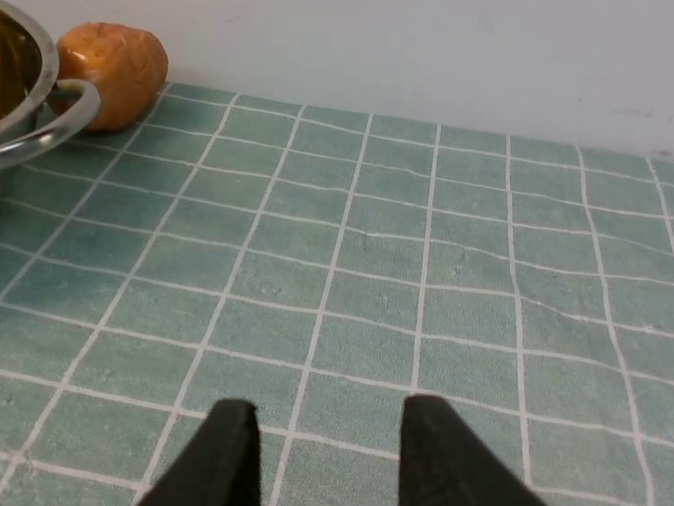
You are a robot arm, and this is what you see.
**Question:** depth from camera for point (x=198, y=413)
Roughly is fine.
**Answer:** About 0.34 m.

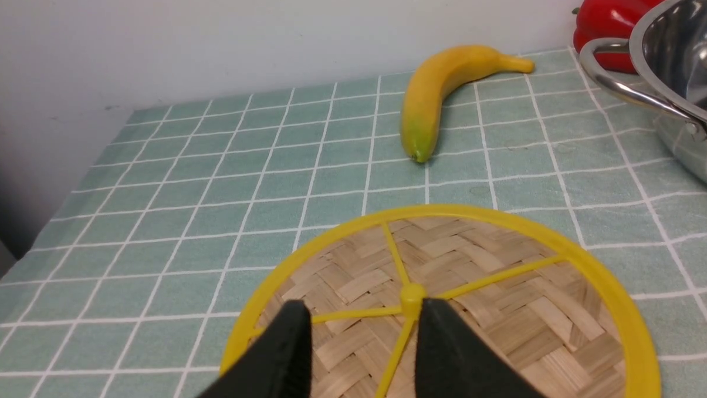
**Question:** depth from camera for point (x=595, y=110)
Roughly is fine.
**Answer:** About 0.44 m.

